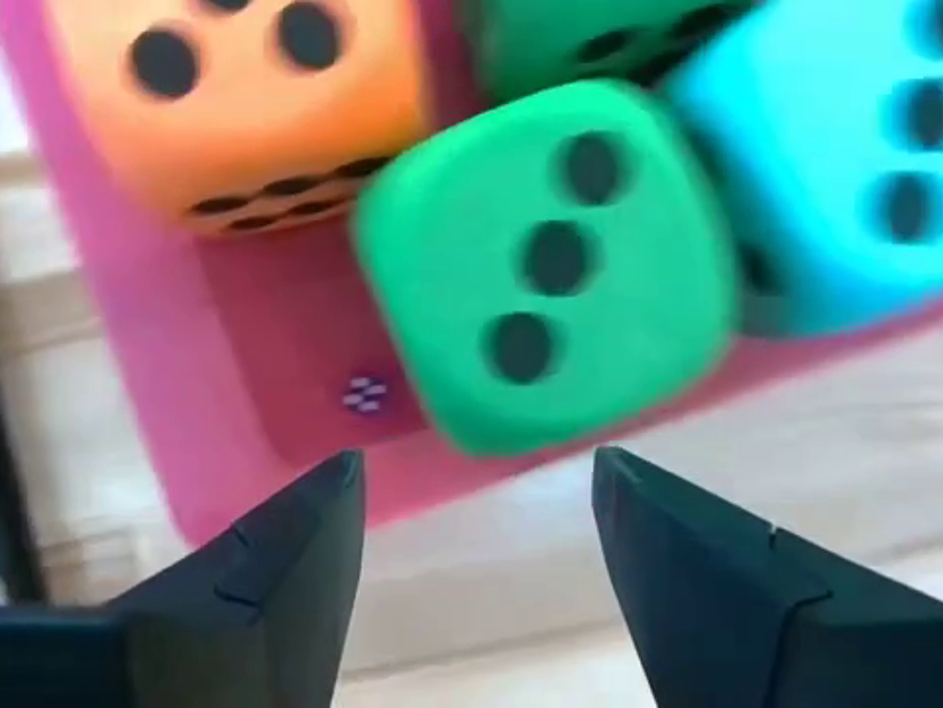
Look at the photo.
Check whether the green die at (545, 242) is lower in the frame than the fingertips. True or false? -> False.
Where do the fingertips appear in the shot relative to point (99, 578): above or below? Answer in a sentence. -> In the shot, the fingertips are above point (99, 578).
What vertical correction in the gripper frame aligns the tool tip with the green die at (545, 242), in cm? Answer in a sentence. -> For the arm to point straight at the green die at (545, 242), its up/down shift in the gripper frame is 3.1 cm up.
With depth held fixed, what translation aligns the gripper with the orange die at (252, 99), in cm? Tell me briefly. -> Roughly 4.8 cm to the left and 6.2 cm up.
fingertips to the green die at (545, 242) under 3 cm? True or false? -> False.
